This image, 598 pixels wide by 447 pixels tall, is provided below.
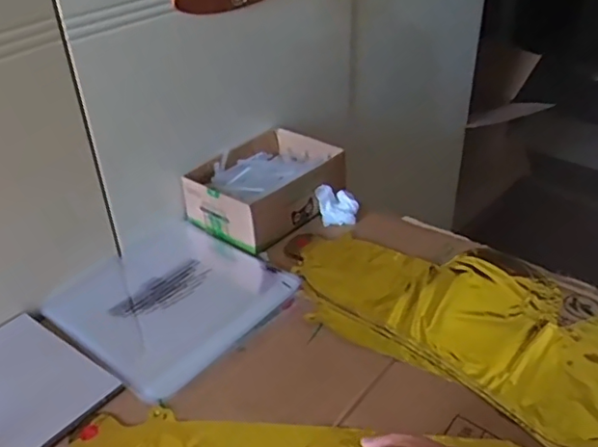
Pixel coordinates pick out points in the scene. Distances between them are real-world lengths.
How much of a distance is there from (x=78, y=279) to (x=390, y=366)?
36.4cm

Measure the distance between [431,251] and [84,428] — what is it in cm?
43.1

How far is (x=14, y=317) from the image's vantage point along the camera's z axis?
0.63 metres

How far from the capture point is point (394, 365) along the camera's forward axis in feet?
1.82

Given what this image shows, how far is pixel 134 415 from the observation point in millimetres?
516

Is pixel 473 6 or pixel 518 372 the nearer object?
pixel 518 372

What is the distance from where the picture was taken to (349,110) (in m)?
1.02

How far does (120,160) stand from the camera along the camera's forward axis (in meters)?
0.87

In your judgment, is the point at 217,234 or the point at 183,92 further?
the point at 183,92

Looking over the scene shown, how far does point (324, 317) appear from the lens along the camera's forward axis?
61.5 cm

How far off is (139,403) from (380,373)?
0.22 metres

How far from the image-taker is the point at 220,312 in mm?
638

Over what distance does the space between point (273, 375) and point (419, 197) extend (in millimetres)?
988

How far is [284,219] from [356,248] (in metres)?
0.10

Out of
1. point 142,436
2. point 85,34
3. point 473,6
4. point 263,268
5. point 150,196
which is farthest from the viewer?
point 473,6

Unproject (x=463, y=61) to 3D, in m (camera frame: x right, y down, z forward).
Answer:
(0.401, -0.396, 1.418)

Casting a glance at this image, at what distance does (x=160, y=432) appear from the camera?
1.646ft

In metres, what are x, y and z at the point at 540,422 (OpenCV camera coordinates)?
(0.210, 0.173, 0.506)

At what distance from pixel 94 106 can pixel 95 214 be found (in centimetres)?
24.1

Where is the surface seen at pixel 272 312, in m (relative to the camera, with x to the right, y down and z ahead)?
(-0.029, 0.097, 0.631)

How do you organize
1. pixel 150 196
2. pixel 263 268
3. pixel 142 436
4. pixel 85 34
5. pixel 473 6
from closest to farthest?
pixel 142 436 → pixel 263 268 → pixel 85 34 → pixel 150 196 → pixel 473 6

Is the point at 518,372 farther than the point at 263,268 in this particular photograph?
No

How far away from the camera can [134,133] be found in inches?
34.00
